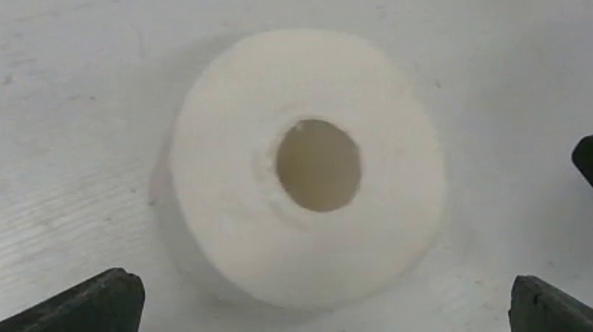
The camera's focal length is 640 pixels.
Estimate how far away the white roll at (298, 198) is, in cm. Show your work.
Real span ≈ 10.6 cm
Edges: (298, 29), (298, 307)
Span in pixels = 307 - 29 = 278 px
Depth = focal length × real span / span in pixels = 640 × 10.6 / 278 = 24.4 cm
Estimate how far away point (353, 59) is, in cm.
25.0
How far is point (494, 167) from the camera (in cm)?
38.8
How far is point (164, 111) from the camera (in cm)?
32.1
